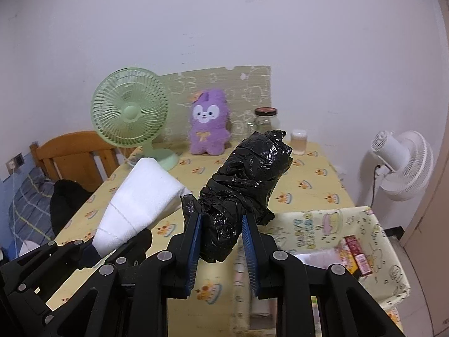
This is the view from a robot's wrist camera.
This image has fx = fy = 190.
the purple plush est. width: 0.12m
the white towel seen at column 148, row 194 z distance from camera: 0.14m
